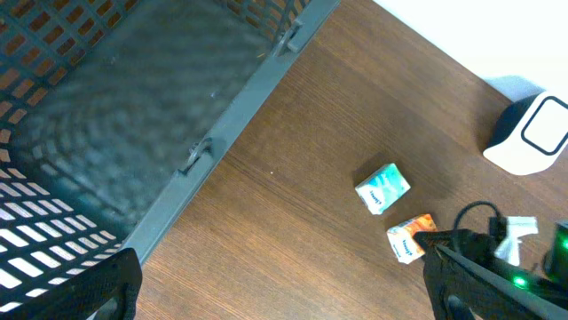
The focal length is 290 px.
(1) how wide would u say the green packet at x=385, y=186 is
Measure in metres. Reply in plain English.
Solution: Width-wise, the green packet at x=385, y=186 comes in at 0.077 m.
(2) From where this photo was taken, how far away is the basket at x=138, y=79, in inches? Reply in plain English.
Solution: The estimated depth of the basket at x=138, y=79 from the camera is 16.7 in.
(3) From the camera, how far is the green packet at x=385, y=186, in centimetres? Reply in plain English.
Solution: The camera is separated from the green packet at x=385, y=186 by 46.1 cm.
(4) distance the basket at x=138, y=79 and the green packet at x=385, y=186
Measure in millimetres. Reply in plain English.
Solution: The segment joining the basket at x=138, y=79 and the green packet at x=385, y=186 has a length of 411 mm.
